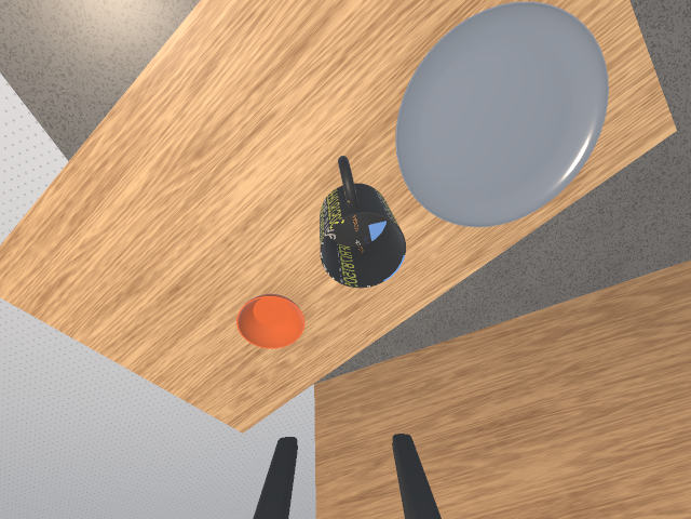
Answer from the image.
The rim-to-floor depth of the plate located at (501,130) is 15 mm.
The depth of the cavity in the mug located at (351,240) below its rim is 81 mm.
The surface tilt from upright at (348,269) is 1 deg.
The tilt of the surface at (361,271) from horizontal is 89 deg.
